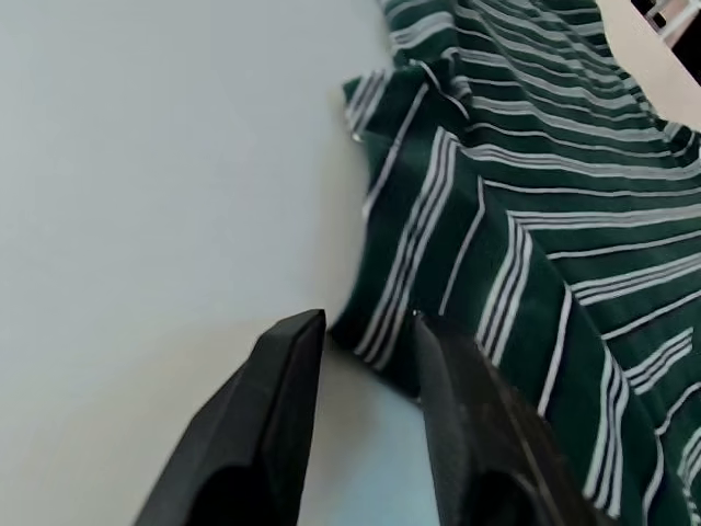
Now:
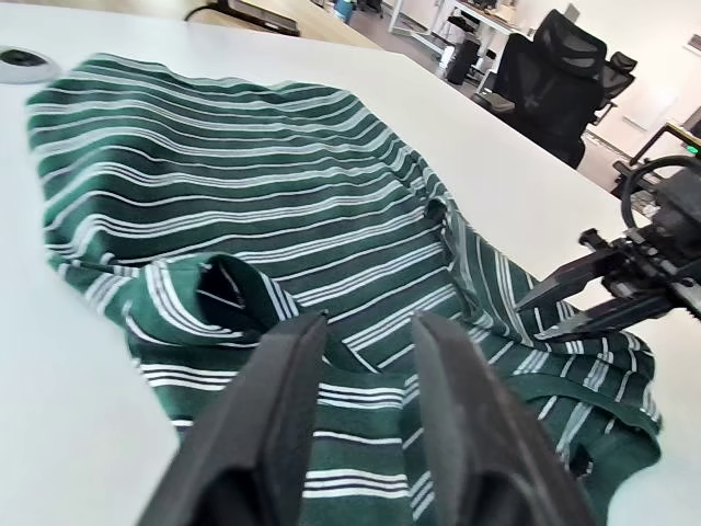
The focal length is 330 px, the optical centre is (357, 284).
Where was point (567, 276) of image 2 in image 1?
out of view
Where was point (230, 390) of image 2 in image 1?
on the gripper
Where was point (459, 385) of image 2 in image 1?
on the gripper
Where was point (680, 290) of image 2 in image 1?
out of view
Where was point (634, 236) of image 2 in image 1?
out of view
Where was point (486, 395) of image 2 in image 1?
on the gripper
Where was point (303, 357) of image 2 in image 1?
on the gripper
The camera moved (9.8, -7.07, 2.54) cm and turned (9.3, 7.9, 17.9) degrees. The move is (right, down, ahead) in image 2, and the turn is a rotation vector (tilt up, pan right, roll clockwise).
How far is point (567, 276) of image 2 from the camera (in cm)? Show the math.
Match in image 1: out of view, so can't triangulate
Depth by eye ≈ 22.9 cm
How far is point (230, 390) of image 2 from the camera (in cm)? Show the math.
Match in image 1: it moves with the camera, so can't triangulate
Depth by eye ≈ 6.3 cm
